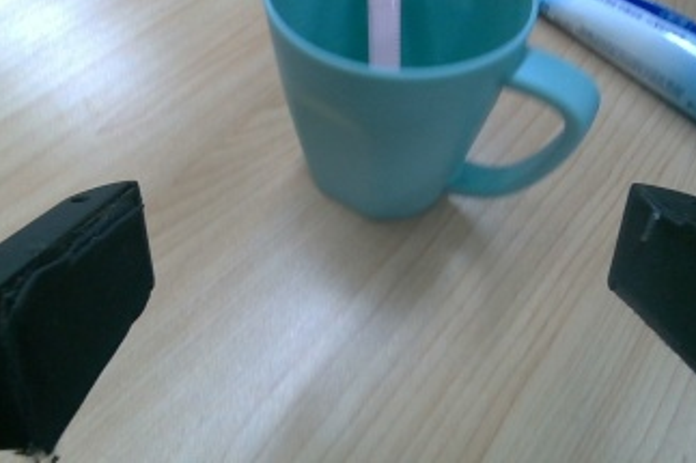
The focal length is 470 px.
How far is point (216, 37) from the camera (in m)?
0.28
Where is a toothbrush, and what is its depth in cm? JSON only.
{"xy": [384, 13], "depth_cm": 16.2}
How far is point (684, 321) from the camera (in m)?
0.07
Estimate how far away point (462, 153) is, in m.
0.18
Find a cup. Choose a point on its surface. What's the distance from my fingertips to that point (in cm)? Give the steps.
Where the fingertips would meet: pixel (393, 213), depth ≈ 11.2 cm
Cup: pixel (386, 123), depth ≈ 14.6 cm
Forward = object depth − fingertip depth = 14.6 − 11.2 = 3.4 cm
Right of the fingertips ≈ 0.1 cm
Down from the fingertips ≈ -2.7 cm
Total distance = √(forward² + right² + down²) = √(3.4² + 0.1² + (-2.7)²) = 4.3 cm
